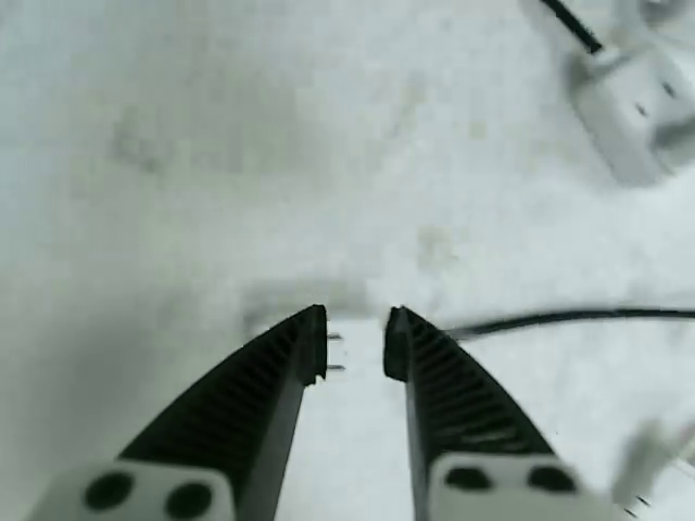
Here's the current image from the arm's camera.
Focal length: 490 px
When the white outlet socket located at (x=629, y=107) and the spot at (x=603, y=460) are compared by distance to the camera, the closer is the white outlet socket located at (x=629, y=107).
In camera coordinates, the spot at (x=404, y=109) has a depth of 7 in.
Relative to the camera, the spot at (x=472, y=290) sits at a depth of 8 in.
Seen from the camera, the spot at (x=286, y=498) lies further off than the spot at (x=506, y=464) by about 5 in.
